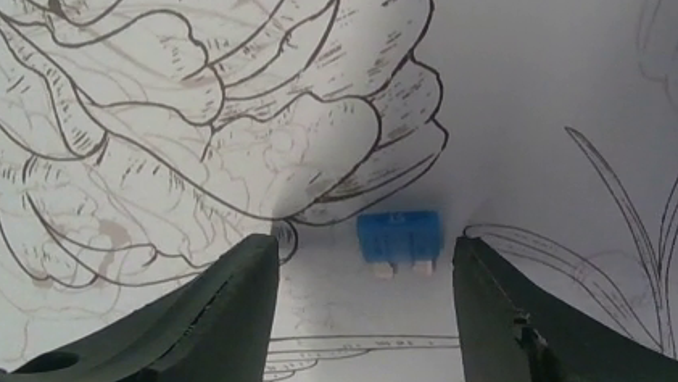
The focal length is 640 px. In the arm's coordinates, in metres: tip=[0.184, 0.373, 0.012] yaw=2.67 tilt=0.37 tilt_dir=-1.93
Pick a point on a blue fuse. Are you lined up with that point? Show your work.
Blue fuse: at (396, 237)
Going straight down, the gripper lands at: (351, 241)
Gap right in the image ≈ 0.011 m
Gap up in the image ≈ 0.001 m
Image right, in the arm's axes = (cos(yaw), sin(yaw)) = (cos(2.67), sin(2.67)) = (-0.891, 0.454)
Image up, in the arm's axes = (-sin(yaw), cos(yaw)) = (-0.454, -0.891)
Move = gap right × image right + gap up × image up = 0.011 × (-0.891, 0.454) + 0.001 × (-0.454, -0.891) = (-0.010, 0.004) m
New position = tip + move = (0.184, 0.373) + (-0.010, 0.004) = (0.174, 0.377) m
Length of the move = √((-0.010)² + 0.004²) = 0.011 m
Lined up (within 0.02 m)? 0.011 < 0.02, so yes
